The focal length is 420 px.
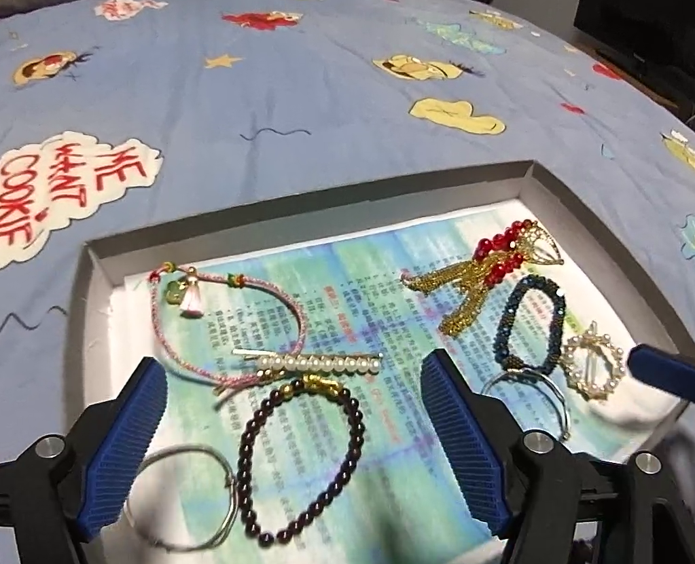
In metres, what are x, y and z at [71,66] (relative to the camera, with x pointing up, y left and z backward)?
(0.271, 0.342, -0.391)

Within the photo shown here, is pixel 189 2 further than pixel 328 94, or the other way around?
pixel 189 2

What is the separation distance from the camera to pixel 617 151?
40.8cm

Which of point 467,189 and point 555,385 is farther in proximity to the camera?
point 467,189

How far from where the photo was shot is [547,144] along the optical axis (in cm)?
38.0

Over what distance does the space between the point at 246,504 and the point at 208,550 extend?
24mm

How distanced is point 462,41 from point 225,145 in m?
0.52

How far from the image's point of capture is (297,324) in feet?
0.67

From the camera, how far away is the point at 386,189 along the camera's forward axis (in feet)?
0.78

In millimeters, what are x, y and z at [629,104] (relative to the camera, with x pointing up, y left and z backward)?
(297, -512, -569)

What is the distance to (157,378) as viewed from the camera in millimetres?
105

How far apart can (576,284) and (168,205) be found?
270 mm

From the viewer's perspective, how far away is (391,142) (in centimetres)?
33.2

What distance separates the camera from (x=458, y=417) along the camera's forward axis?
9.4cm

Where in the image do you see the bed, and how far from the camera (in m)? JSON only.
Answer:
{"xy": [295, 76], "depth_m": 0.411}

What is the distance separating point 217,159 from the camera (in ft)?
0.95

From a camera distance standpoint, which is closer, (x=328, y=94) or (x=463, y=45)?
(x=328, y=94)

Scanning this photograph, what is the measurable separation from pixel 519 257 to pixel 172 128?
0.935 feet
